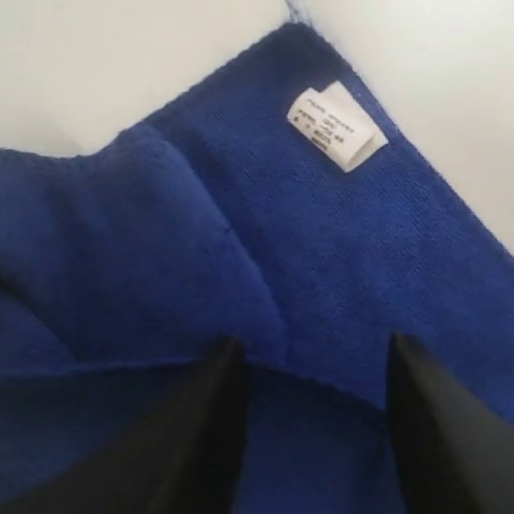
The correct sideways move for the gripper to avoid the towel at 396,246 is to the left.
Measured along the camera's axes, the move that sends the towel at 396,246 to where the white tag at 336,125 is comes to 0.016 m to the left, 0.034 m up and 0.006 m forward.
